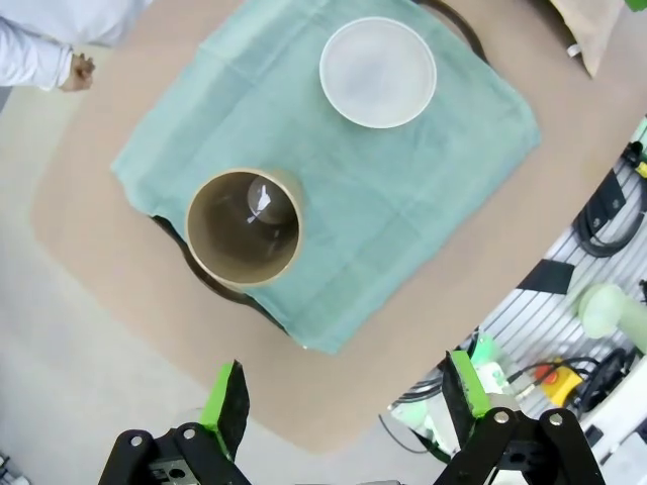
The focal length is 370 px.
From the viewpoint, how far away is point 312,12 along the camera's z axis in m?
0.342

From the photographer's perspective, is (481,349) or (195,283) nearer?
(195,283)

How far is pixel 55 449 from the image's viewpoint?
169.1 centimetres

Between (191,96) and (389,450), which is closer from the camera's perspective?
(191,96)

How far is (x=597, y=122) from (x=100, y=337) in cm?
184.5

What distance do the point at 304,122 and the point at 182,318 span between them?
0.961ft

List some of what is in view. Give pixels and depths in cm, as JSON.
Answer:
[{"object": "yellow box", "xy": [551, 377], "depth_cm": 59.9}]

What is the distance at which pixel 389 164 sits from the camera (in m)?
0.397

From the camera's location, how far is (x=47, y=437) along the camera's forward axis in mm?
1660

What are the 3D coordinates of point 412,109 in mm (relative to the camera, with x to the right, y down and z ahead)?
(88, -137, 336)

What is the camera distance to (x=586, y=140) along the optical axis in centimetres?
38.7

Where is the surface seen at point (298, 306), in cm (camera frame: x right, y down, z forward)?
(-3.0, 7.0, 44.0)

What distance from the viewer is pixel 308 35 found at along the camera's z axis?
35.4 cm

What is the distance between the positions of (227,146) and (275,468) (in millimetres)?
1754

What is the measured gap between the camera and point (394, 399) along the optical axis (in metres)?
0.490

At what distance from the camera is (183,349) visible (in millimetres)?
469

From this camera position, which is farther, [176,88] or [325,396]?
[325,396]

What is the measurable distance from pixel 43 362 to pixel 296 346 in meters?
1.845
